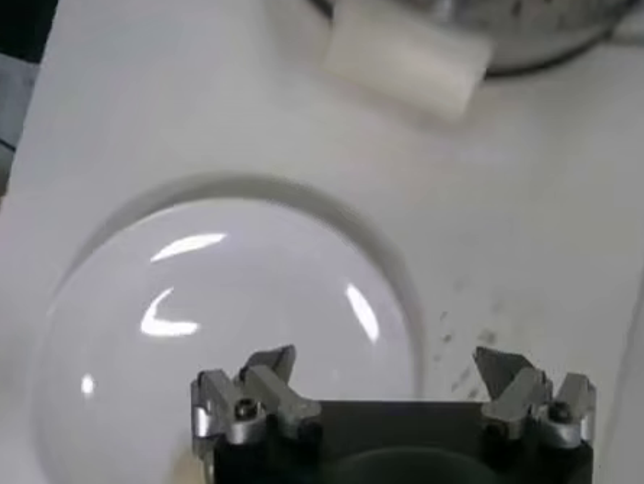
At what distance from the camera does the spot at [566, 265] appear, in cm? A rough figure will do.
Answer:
45 centimetres
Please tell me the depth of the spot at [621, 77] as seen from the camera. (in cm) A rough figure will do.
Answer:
45 centimetres
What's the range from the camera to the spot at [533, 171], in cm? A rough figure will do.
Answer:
44 centimetres
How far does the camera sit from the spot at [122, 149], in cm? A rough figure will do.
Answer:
42 centimetres
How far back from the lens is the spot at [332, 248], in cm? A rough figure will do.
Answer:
42 centimetres
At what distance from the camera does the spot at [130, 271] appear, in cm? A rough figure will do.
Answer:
41 centimetres
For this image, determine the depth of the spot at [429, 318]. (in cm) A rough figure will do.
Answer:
44 centimetres
